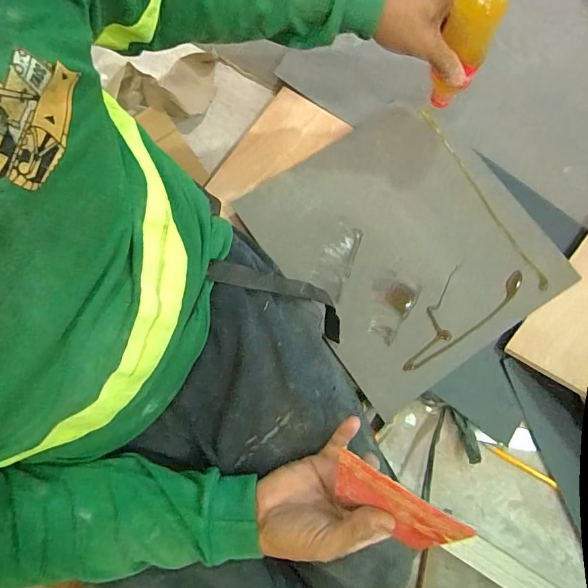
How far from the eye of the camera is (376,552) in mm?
461

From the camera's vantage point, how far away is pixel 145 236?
33.0 cm

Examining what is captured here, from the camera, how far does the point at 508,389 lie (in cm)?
60.5

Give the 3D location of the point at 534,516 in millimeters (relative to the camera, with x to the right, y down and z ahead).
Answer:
(324, 301, 574)

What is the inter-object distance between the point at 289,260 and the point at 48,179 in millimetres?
399

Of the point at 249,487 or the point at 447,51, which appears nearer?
the point at 249,487

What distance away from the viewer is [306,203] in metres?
0.635

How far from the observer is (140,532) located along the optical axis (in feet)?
1.247

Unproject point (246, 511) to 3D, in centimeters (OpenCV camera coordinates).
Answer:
(-4.5, 20.7, 40.5)

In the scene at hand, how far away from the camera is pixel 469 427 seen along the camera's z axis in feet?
1.927

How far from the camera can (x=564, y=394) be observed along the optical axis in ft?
2.018

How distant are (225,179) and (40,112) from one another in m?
0.450

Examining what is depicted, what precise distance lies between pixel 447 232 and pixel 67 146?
0.529 meters

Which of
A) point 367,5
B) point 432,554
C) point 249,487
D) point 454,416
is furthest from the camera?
point 432,554

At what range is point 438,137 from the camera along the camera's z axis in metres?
0.656

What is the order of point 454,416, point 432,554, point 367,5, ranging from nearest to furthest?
point 367,5
point 454,416
point 432,554

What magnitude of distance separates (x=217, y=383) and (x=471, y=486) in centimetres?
39.7

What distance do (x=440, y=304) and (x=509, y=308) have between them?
0.325ft

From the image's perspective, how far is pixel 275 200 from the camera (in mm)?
632

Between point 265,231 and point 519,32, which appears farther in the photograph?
point 519,32

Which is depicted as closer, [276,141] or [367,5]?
[367,5]

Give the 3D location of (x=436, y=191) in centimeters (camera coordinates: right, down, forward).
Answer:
(21.3, -15.5, 63.9)

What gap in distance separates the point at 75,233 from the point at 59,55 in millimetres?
97
